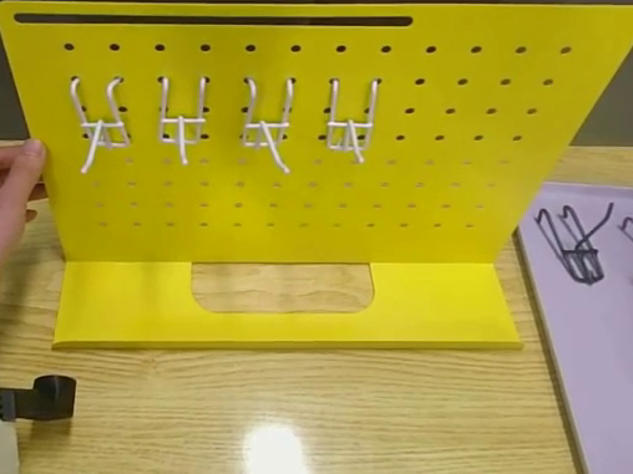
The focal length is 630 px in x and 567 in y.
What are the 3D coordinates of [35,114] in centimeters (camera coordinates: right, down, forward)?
(-17.4, -8.3, 36.3)

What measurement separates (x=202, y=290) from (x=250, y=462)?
0.462 ft

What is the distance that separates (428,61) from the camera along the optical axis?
1.217ft

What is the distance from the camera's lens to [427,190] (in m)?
0.473

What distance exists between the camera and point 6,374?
0.443 meters

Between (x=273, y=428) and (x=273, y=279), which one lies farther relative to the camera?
(x=273, y=279)

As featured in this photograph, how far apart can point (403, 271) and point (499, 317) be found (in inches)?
3.15

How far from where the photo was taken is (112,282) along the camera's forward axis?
492 millimetres

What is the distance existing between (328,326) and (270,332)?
0.152 ft

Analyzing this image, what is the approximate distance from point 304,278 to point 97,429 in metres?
0.200

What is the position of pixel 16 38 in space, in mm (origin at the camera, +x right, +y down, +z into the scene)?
(-164, -120, 314)

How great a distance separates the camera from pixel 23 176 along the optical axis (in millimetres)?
370

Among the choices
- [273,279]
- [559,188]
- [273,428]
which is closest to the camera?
[273,428]

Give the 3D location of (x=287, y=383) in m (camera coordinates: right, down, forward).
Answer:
(-0.023, 0.117, 0.480)

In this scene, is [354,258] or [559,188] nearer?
[354,258]

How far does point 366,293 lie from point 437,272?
0.065 m

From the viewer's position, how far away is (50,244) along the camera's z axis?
0.510m

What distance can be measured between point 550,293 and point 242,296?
0.807ft

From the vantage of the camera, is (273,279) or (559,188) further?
(559,188)

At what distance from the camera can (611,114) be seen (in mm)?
621

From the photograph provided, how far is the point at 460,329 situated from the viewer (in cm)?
52.3

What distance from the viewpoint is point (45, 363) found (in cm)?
45.6

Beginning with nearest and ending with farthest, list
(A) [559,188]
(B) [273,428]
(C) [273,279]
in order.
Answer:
(B) [273,428]
(C) [273,279]
(A) [559,188]
